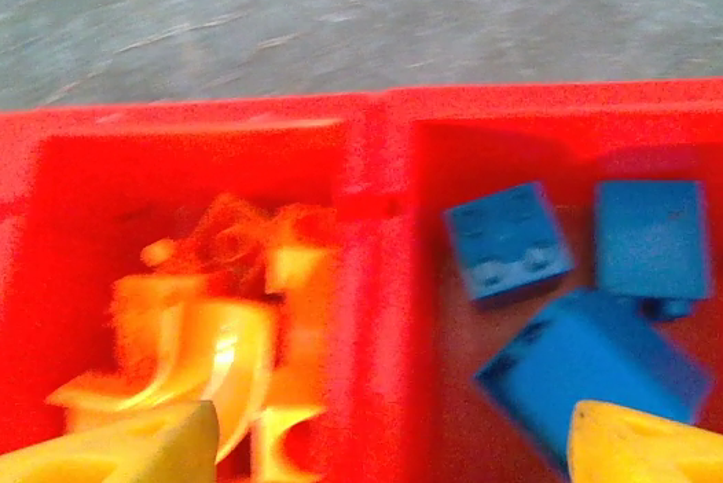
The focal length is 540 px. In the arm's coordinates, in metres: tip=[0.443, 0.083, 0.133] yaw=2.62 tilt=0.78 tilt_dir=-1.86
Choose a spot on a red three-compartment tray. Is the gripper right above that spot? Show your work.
Red three-compartment tray: at (375, 134)
Spot straight below the gripper: (461, 407)
Offset right in the picture ≈ -0.013 m
Offset up in the picture ≈ 0.073 m
Picture right, in the arm's axes = (cos(yaw), sin(yaw)) = (cos(2.62), sin(2.62)) = (-0.867, 0.498)
Picture up, in the arm's axes = (-sin(yaw), cos(yaw)) = (-0.498, -0.867)
Move = offset right × picture right + offset up × picture up = -0.013 × (-0.867, 0.498) + 0.073 × (-0.498, -0.867) = (-0.025, -0.070) m
New position = tip + move = (0.443, 0.083) + (-0.025, -0.070) = (0.418, 0.013) m
Distance to move = √((-0.025)² + (-0.070)²) = 0.074 m
Lined up (within 0.02 m)? 0.074 ≥ 0.02, so no
